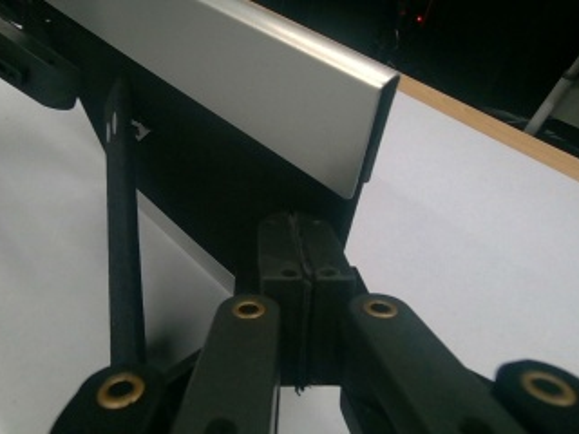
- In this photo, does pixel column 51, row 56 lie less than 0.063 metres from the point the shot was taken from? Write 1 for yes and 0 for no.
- 0
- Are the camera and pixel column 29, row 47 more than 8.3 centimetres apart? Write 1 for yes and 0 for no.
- 1
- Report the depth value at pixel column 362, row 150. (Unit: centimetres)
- About 8.1 centimetres.
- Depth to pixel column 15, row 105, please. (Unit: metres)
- About 0.288 metres.
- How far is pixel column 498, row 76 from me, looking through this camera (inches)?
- About 58.5 inches.
